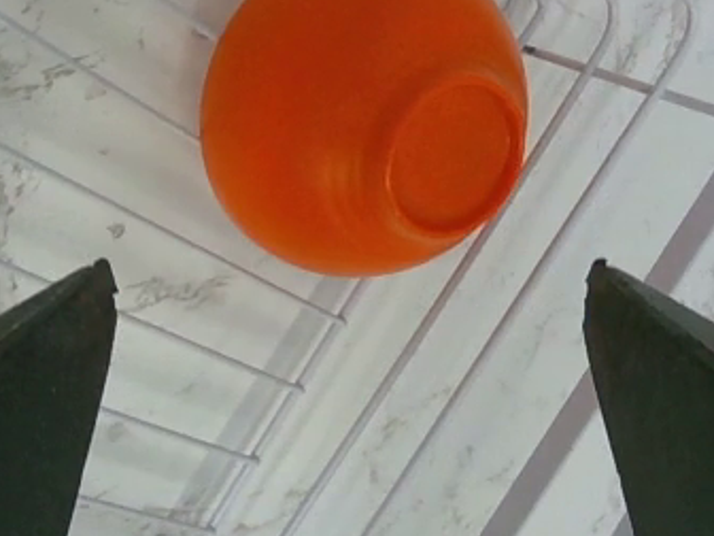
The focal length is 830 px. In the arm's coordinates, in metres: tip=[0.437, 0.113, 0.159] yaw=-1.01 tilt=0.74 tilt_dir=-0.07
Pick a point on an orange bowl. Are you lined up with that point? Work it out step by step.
Orange bowl: at (364, 105)
Spot straight below the gripper: (138, 126)
Error right in the image ≈ 0.041 m
Error up in the image ≈ 0.017 m
Image right, in the arm's axes = (cos(yaw), sin(yaw)) = (cos(-1.01), sin(-1.01)) = (0.532, -0.847)
Image up, in the arm's axes = (-sin(yaw), cos(yaw)) = (0.847, 0.532)
Move = error right × image right + error up × image up = 0.041 × (0.532, -0.847) + 0.017 × (0.847, 0.532) = (0.036, -0.026) m
New position = tip + move = (0.437, 0.113) + (0.036, -0.026) = (0.473, 0.087) m
Length of the move = √(0.036² + (-0.026)²) = 0.044 m
Lined up (within 0.02 m)? 0.044 ≥ 0.02, so no
